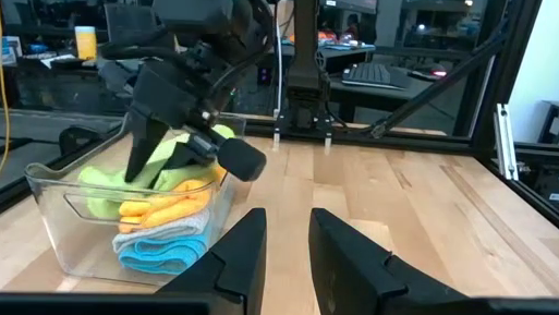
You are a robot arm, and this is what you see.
Operator: The teal blue towel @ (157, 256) — how much sideways and how much up or down to line up (centimeters)? Leave out the unit. Positive means left and up.
Robot: (10.8, -14.5)
Operator: To center the gripper on the cloth @ (149, 213), go left or right?
Robot: left
Operator: how far do the fingers have to go forward to get to the cloth @ (149, 213)
Give it in centimeters. Leave out the unit.
Robot: 20.4
